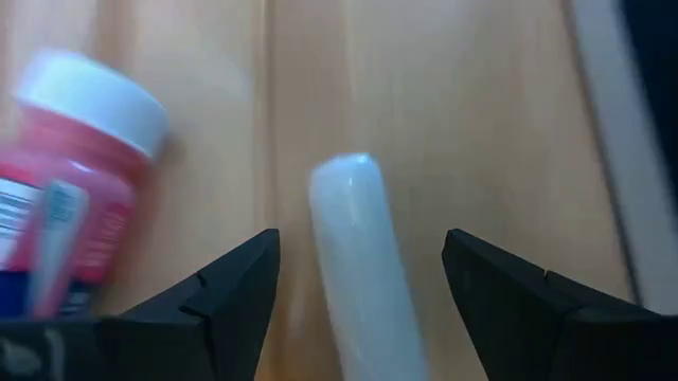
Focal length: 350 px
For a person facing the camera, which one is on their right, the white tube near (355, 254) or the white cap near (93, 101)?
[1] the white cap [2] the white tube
[1]
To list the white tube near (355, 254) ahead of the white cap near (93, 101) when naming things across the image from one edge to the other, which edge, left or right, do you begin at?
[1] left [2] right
[2]
